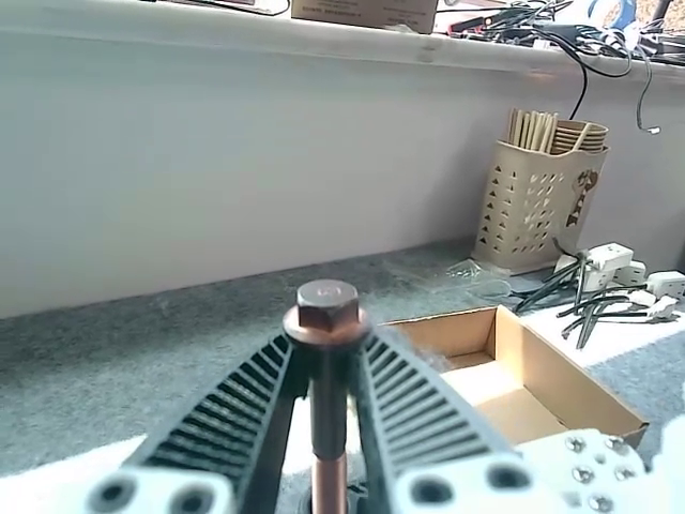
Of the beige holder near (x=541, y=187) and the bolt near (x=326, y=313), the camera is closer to the bolt.
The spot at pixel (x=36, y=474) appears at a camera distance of 295 millimetres.
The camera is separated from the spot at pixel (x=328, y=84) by 510 millimetres.
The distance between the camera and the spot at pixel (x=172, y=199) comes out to 475 millimetres.
